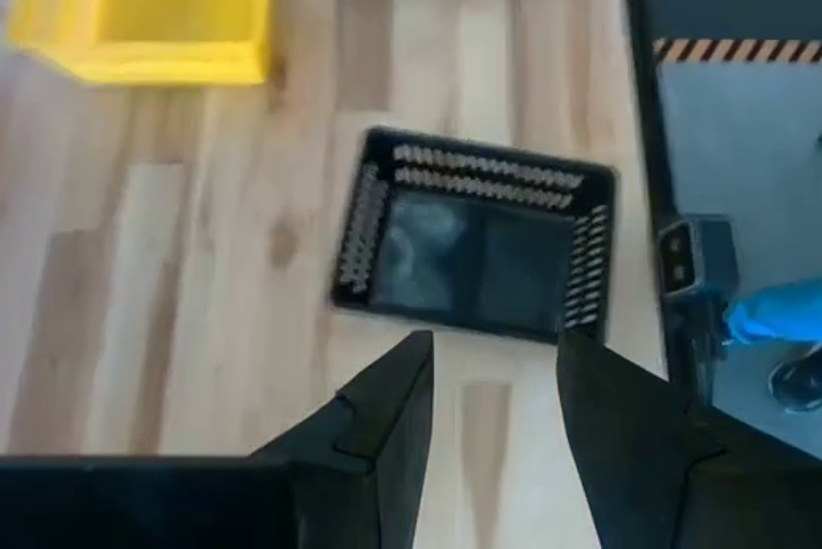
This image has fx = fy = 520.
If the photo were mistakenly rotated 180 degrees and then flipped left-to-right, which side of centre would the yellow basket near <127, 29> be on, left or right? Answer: left
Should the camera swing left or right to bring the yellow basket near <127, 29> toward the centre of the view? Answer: left
